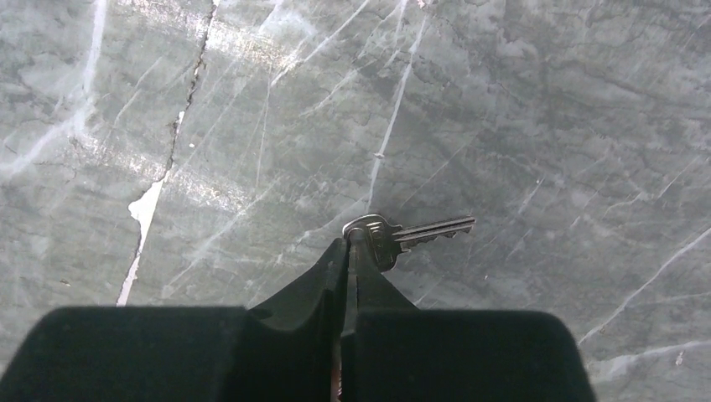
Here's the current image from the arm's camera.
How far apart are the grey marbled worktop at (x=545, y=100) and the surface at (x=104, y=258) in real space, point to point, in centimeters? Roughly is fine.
Taking depth into account, the grey marbled worktop at (x=545, y=100) and the surface at (x=104, y=258) are 19cm apart.
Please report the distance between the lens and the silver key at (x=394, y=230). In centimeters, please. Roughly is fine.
The camera sees the silver key at (x=394, y=230) at a depth of 15cm.
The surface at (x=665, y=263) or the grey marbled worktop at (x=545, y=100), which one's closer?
In the comparison between the grey marbled worktop at (x=545, y=100) and the surface at (x=665, y=263), the closer to the camera is the grey marbled worktop at (x=545, y=100).
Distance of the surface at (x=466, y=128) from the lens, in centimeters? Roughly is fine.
The depth of the surface at (x=466, y=128) is 14cm.
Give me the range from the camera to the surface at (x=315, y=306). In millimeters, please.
In this image, the depth of the surface at (x=315, y=306) is roughly 77mm.
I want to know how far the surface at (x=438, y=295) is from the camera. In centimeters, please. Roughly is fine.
Seen from the camera, the surface at (x=438, y=295) lies at a depth of 16cm.
